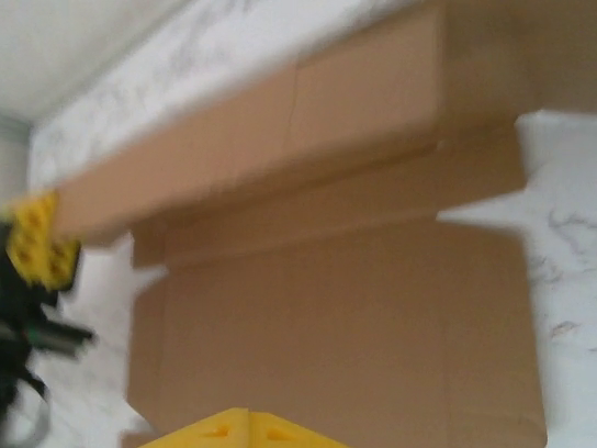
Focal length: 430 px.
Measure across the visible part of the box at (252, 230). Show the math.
True size ≈ 27.7 cm
Endpoints: (60, 207), (524, 264)
Size in the image = √((524 − 60)² + (264 − 207)²) = 467 px
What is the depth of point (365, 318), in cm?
30.0
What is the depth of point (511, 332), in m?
0.240
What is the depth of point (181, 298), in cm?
43.0
